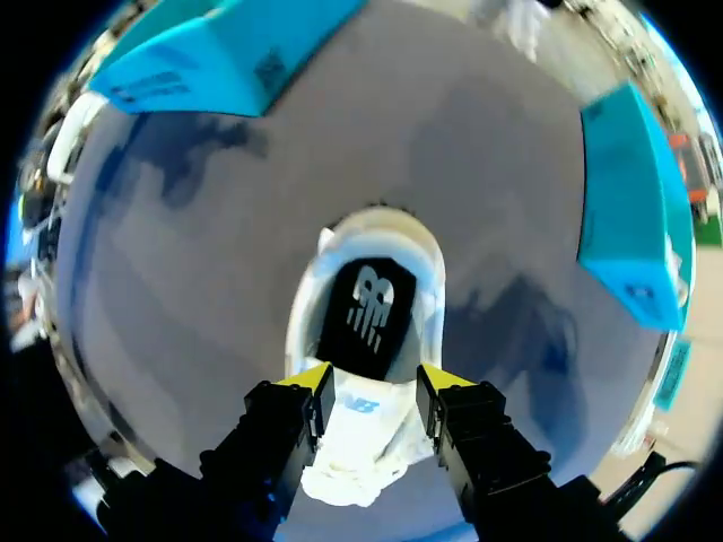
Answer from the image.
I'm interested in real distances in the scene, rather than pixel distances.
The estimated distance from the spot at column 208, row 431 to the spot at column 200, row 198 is 284 millimetres.
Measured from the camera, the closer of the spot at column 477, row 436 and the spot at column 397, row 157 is the spot at column 477, row 436.
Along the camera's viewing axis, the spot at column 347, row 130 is 196 millimetres out.
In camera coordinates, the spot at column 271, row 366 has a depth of 204 millimetres.
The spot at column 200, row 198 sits 186 millimetres from the camera.
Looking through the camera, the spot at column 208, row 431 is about 200 millimetres away.
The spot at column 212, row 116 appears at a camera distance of 178 millimetres.
